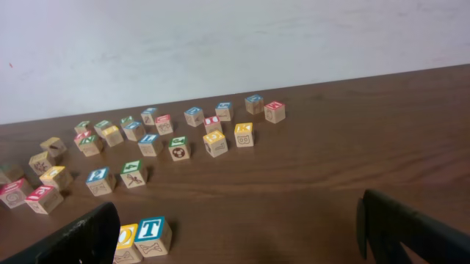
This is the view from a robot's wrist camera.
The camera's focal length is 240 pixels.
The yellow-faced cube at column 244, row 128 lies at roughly 41.3 cm from the camera.
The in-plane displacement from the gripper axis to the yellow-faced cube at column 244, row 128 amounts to 1.7 cm to the right and 9.7 cm down.
